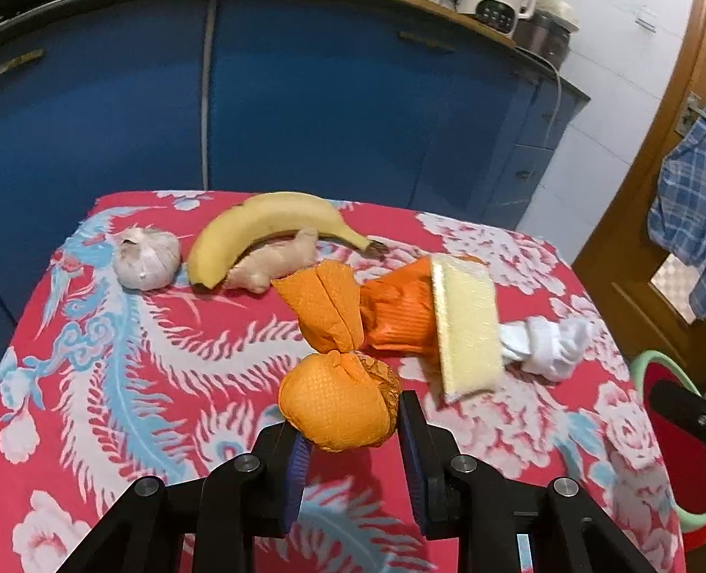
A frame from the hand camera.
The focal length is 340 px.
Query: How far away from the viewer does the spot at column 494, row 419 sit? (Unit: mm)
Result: Roughly 198 millimetres from the viewpoint.
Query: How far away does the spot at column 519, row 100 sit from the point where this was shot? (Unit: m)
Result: Close to 0.736 metres.
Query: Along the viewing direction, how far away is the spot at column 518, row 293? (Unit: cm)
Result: I'd say 30.2 centimetres.
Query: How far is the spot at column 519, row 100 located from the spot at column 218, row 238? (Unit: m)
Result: About 0.879 metres.
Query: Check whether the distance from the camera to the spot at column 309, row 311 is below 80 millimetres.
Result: nope
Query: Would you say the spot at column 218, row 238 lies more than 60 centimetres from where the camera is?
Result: nope
